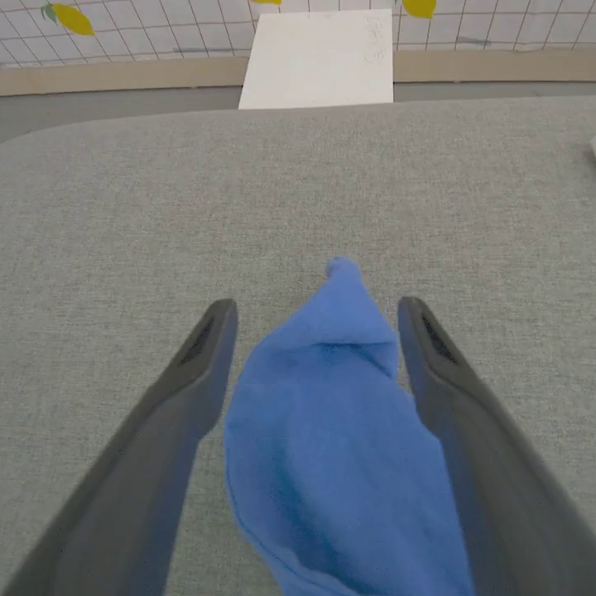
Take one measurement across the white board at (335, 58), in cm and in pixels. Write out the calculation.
Actual span ≈ 23.0 cm
Edge pixels: (248, 62), (392, 56)
Apparent span = √((392 - 248)² + (62 - 56)²) = 144 px
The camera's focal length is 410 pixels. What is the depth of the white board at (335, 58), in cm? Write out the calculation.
Distance = focal length × actual span / apparent span = 410 × 23.0 / 144 = 65.5 cm
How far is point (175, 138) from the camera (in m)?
0.296
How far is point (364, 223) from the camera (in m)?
0.229
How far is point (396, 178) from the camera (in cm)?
24.3
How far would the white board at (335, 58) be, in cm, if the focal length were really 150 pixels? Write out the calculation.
Distance = focal length × actual span / apparent span = 150 × 23.0 / 144 = 24.0 cm
